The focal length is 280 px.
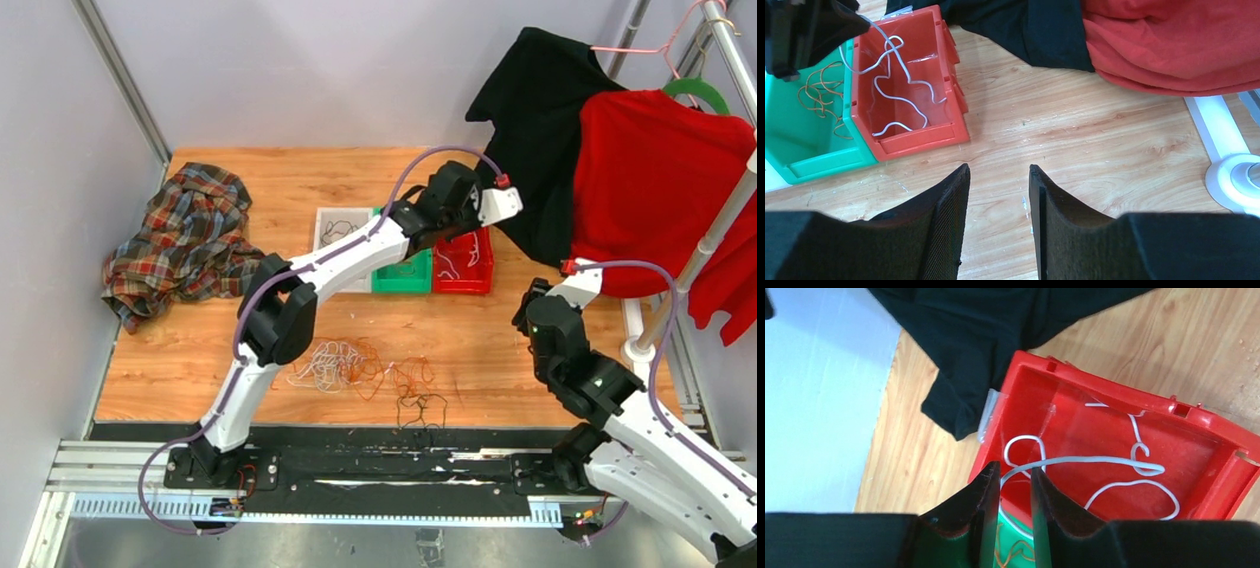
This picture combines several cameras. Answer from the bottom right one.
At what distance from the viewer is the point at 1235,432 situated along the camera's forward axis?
158mm

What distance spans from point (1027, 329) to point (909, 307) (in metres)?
0.104

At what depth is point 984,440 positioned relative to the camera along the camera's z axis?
23.2 cm

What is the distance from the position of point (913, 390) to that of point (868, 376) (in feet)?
0.238

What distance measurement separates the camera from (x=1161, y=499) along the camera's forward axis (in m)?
0.229

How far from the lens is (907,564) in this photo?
0.037 meters

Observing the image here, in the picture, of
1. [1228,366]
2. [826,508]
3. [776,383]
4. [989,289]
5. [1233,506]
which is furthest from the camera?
[826,508]

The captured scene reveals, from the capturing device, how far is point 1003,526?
30.8 centimetres

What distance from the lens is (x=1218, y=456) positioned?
0.194m

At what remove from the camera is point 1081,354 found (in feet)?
0.889

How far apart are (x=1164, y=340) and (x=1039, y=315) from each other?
11.2 cm

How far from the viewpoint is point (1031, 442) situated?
0.281 metres

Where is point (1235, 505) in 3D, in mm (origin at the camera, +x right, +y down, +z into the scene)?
(147, 51, 179)

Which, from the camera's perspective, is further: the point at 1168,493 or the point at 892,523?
the point at 1168,493

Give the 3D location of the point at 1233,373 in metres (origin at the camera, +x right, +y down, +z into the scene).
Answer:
(0.166, -0.041, 0.208)

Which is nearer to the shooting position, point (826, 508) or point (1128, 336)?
point (1128, 336)

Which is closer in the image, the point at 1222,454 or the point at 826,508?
the point at 1222,454

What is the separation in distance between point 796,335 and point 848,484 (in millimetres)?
235

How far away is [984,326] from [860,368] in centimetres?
23.5

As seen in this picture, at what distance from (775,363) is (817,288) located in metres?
0.097

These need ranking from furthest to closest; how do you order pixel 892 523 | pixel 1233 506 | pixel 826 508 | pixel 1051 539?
1. pixel 826 508
2. pixel 1233 506
3. pixel 1051 539
4. pixel 892 523

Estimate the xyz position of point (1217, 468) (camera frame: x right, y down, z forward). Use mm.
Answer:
(138, 27, 185)

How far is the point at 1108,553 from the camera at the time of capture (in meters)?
0.038
